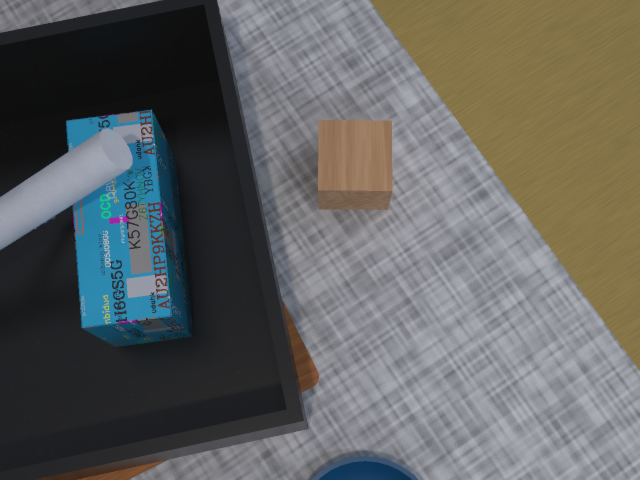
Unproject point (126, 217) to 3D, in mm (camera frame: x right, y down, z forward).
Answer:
(-115, -13, 581)

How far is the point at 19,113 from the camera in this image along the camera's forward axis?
0.68 m

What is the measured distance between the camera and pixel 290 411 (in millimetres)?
531

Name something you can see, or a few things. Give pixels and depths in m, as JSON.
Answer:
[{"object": "box", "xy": [132, 239], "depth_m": 0.578}]

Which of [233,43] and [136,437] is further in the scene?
[233,43]

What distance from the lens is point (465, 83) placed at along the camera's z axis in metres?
1.44

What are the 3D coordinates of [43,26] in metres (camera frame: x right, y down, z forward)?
(-0.164, -0.127, 0.583)

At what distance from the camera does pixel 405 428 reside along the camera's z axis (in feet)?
2.12

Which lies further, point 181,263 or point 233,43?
point 233,43

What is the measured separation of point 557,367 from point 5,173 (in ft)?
1.32

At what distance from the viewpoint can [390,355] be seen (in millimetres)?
658

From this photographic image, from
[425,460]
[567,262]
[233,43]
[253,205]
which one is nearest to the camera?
[253,205]

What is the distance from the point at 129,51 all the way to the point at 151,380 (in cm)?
21.5

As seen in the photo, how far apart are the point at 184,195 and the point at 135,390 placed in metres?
0.14

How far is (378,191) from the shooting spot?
635 mm

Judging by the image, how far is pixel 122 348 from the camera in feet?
2.16

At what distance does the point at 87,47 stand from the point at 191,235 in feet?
0.48

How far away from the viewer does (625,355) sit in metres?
0.66
